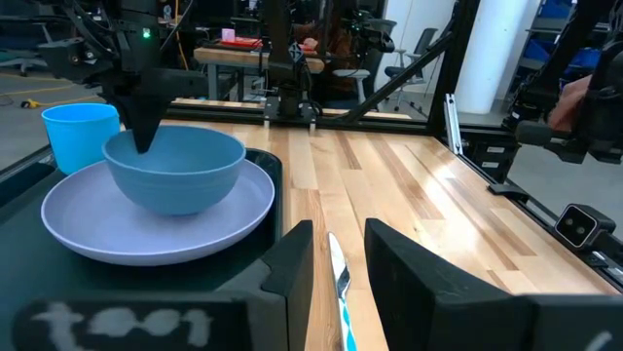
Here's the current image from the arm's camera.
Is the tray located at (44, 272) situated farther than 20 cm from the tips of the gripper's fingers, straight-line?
Yes
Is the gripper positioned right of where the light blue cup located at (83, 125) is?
Yes
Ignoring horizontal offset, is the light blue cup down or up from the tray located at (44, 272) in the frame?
up
